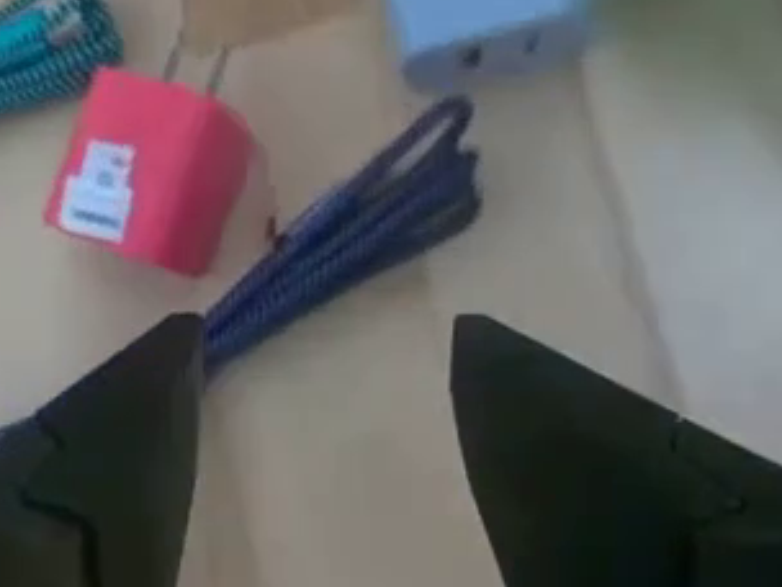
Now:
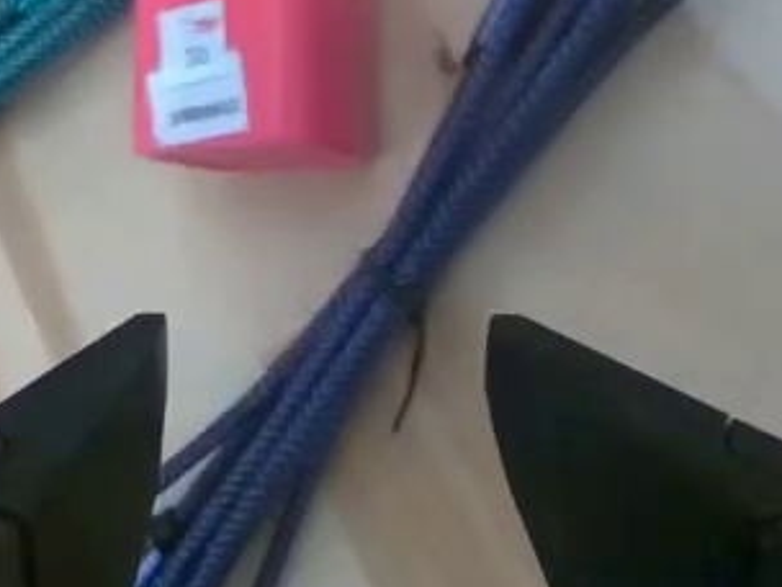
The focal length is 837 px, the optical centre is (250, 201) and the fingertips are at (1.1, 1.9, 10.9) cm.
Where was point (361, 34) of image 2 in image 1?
[220, 201]
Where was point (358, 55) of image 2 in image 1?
[214, 210]
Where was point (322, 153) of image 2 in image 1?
[164, 268]
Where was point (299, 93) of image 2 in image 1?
[162, 232]
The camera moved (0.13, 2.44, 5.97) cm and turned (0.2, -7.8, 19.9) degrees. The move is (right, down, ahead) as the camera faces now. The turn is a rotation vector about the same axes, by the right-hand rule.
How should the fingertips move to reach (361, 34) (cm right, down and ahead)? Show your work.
Match in image 1: (220, 201)
Lens distortion: small
Corrected for the turn = (220, 201) rotated by (-0.2, 7.8, -19.9) degrees = (334, 194)
Disparity in y = 194 - 34 = 160 px
Pixels from centre = 194 - 201 = -7 px
Depth = (focal length * move down - pixels from centre * move ahead) / disparity = (837 * 2.44 - (-7) * 5.97) / 160 = (2042.28 - (-41.79)) / 160 = 2084.07 / 160 = 13.0 cm
Right of the camera = (x - centre x) * depth / focal length = (361 - 250) * 13.0 / 837 = 1.7 cm
Down from the camera = (y - centre y) * depth / focal length = (34 - 201) * 13.0 / 837 = -2.6 cm
Offset = (right, down, depth) - fingertips = (1.7, -2.6, 13.0) - (1.1, 1.9, 10.9) = (0.6, -4.5, 2.1) cm
Between the fingers? no
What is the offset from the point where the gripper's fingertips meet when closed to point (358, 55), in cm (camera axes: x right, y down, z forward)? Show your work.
Match in image 1: (214, 210)
Lens distortion: small
Corrected for the turn = (214, 210) rotated by (-0.2, 7.8, -19.9) degrees = (332, 205)
Disparity in y = 205 - 55 = 150 px
Pixels from centre = 205 - 201 = 4 px
Depth = (focal length * move down - pixels from centre * move ahead) / disparity = (837 * 2.44 - 4 * 5.97) / 150 = (2042.28 - 23.88) / 150 = 2018.4 / 150 = 13.5 cm
Right of the camera = (x - centre x) * depth / focal length = (358 - 250) * 13.5 / 837 = 1.7 cm
Down from the camera = (y - centre y) * depth / focal length = (55 - 201) * 13.5 / 837 = -2.4 cm
Offset = (right, down, depth) - fingertips = (1.7, -2.4, 13.5) - (1.1, 1.9, 10.9) = (0.6, -4.3, 2.6) cm
Between the fingers? no
